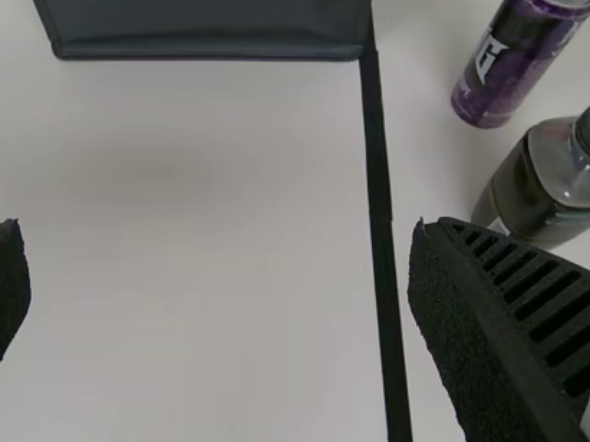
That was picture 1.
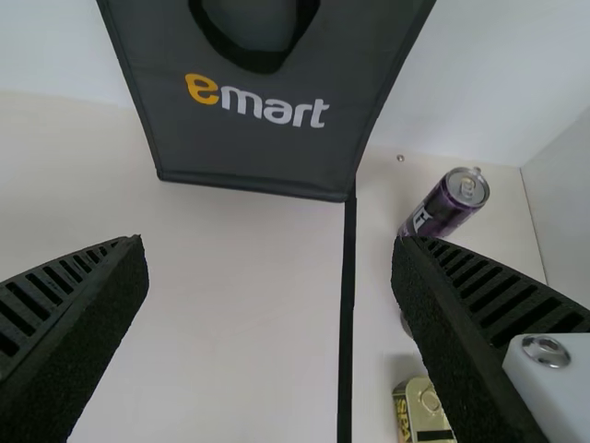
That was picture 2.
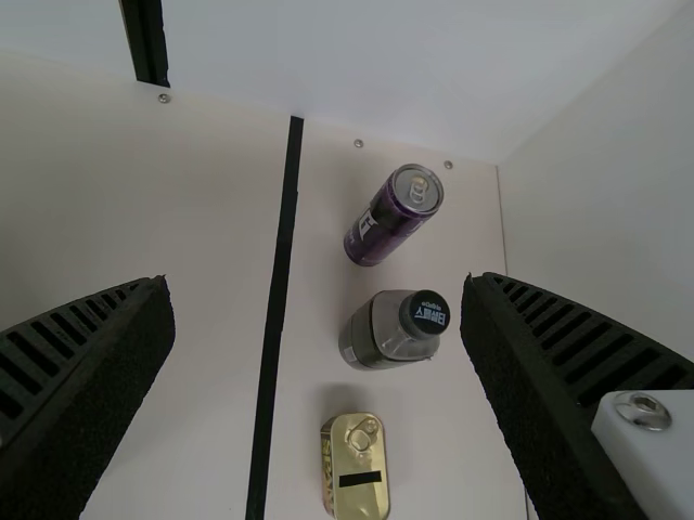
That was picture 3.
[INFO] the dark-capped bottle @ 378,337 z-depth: 377 mm
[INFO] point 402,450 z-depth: 468 mm
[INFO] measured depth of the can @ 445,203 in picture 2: 426 mm
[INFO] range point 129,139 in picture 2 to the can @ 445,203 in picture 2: 481 mm
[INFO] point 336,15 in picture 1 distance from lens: 486 mm
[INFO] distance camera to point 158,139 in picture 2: 472 mm
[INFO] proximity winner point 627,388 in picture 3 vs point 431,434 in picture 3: Point 627,388 in picture 3
